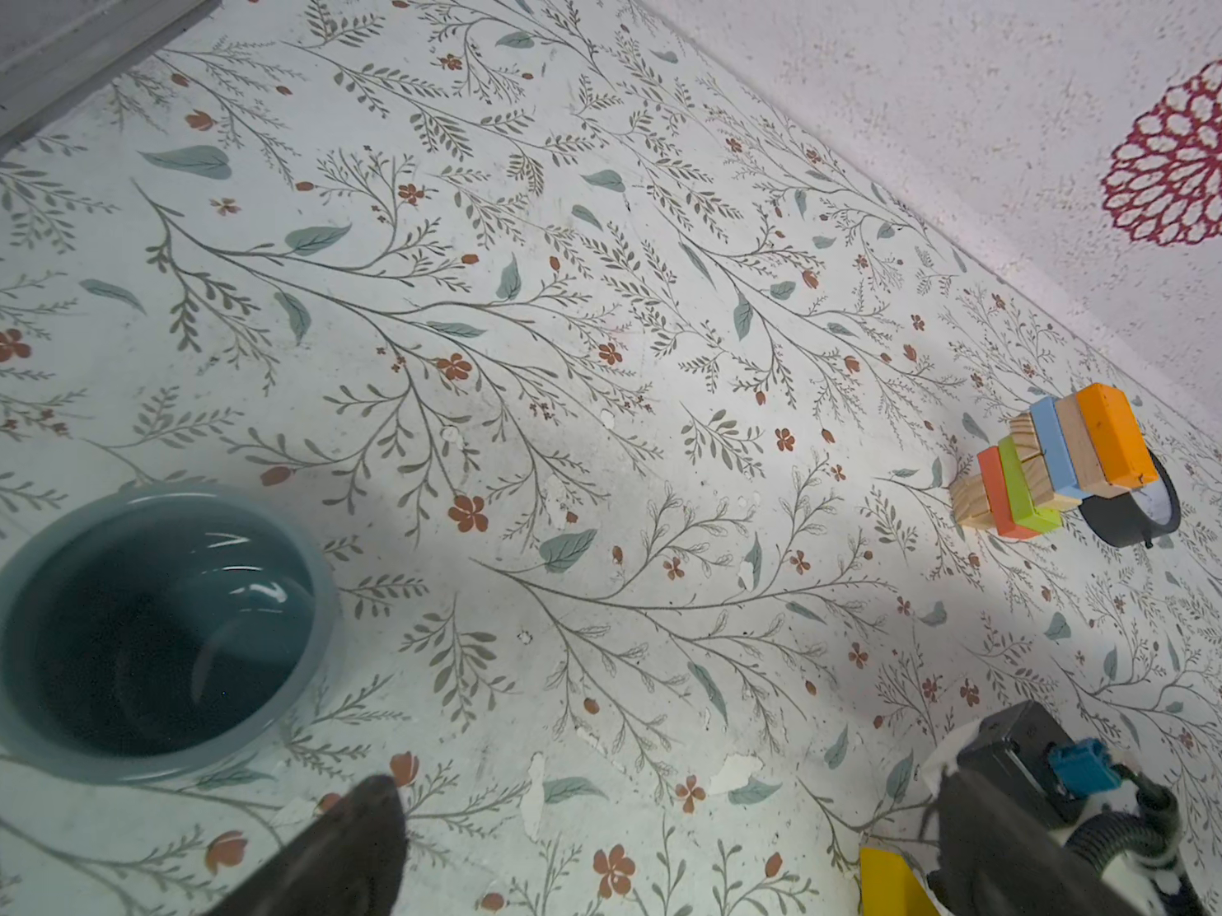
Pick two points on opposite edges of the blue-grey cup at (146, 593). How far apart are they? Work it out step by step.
Actual span ≈ 7.2 cm
Opposite edges: (132, 492), (172, 773)
Apparent span = √((172 - 132)² + (773 - 492)²) = 284 px
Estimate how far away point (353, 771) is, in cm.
21.6
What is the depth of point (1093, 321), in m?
0.655
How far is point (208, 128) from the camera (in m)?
0.282
